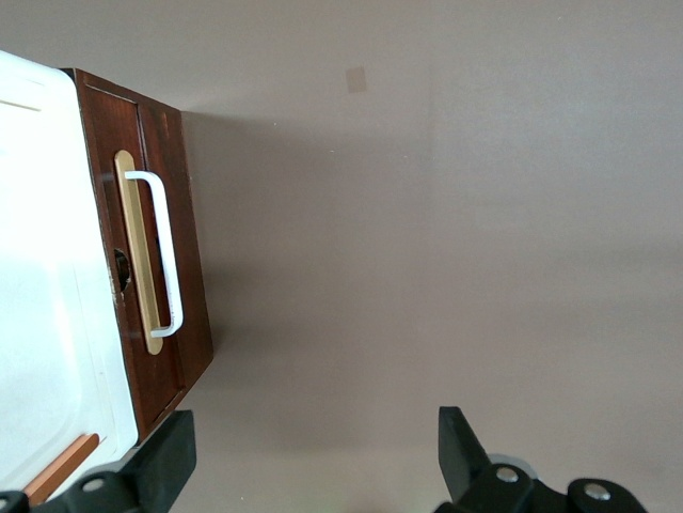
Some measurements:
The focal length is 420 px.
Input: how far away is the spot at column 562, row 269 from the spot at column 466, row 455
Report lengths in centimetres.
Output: 52.3 centimeters
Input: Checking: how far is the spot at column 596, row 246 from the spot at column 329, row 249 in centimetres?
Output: 36.0 centimeters
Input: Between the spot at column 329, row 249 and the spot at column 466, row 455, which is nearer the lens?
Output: the spot at column 466, row 455
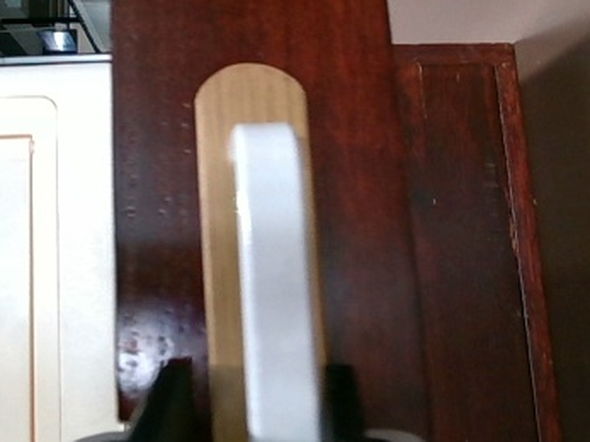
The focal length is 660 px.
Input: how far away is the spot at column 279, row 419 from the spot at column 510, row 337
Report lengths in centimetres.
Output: 22.6 centimeters
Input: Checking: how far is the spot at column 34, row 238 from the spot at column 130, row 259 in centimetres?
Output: 16.9 centimeters
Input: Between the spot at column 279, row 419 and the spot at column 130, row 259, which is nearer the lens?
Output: the spot at column 279, row 419
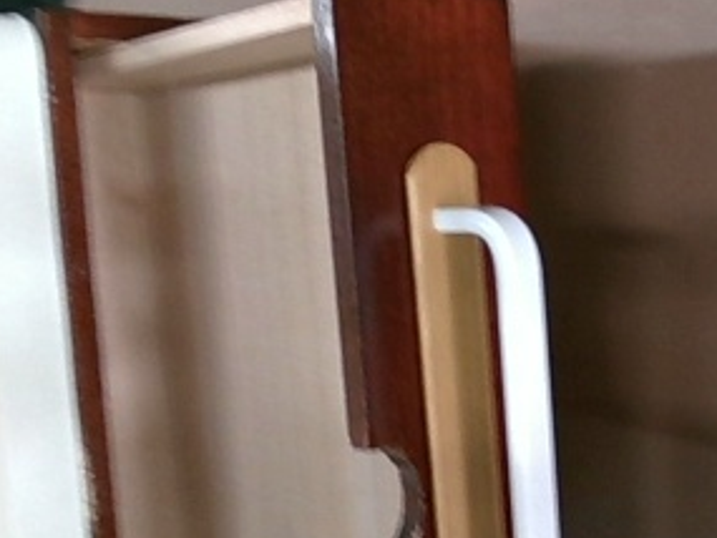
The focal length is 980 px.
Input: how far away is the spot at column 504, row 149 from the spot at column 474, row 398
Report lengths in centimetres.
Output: 7.6 centimeters
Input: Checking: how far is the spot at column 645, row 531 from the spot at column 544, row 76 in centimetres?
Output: 21.8 centimeters
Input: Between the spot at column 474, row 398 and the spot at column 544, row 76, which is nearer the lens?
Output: the spot at column 474, row 398
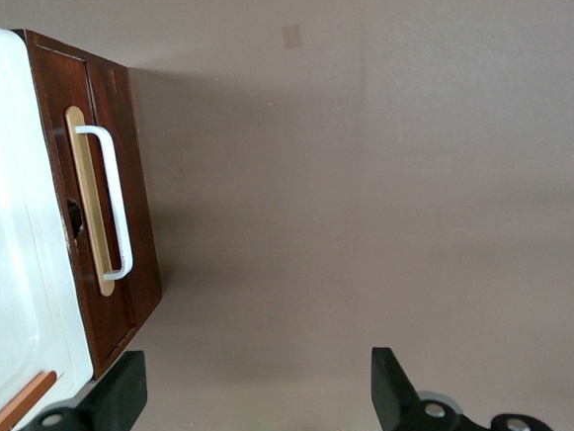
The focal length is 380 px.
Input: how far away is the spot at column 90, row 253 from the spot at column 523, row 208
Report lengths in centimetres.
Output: 57.8 centimeters
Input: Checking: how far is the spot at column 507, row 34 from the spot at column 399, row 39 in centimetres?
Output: 14.2 centimeters
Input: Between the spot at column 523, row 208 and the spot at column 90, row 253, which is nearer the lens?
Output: the spot at column 90, row 253
